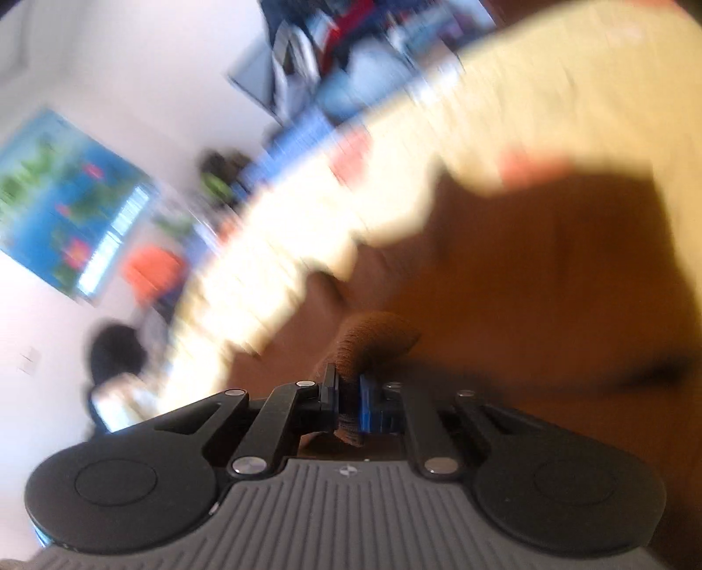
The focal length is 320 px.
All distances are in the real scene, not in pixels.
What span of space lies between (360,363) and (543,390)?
0.106 m

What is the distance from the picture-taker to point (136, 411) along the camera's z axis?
684mm

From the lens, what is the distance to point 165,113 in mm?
2313

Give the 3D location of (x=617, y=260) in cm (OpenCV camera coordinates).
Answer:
(16.1, -1.9, 14.3)

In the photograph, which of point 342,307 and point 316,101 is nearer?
point 342,307

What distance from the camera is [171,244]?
2.351 m

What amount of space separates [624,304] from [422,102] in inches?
16.57

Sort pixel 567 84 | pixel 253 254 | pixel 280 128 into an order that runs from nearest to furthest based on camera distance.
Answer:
pixel 567 84, pixel 253 254, pixel 280 128

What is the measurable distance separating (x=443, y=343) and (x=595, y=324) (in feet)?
0.334

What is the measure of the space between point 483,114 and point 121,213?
104.90 inches

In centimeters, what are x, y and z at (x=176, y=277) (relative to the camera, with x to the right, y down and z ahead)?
(-78.2, -7.3, 138.4)

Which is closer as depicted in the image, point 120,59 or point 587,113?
point 587,113

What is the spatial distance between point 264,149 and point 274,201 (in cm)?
234.5

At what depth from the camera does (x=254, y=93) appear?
2.211 meters

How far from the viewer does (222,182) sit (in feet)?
8.318

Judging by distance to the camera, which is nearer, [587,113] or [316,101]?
[587,113]

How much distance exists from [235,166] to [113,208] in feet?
3.789

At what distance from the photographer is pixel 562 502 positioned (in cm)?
3.9

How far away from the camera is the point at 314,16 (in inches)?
51.37

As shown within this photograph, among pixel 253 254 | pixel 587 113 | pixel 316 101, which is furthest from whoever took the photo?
pixel 316 101

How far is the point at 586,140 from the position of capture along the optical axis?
0.620ft

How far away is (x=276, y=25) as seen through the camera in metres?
1.394

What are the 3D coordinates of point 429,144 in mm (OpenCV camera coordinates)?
(102, -178, 357)
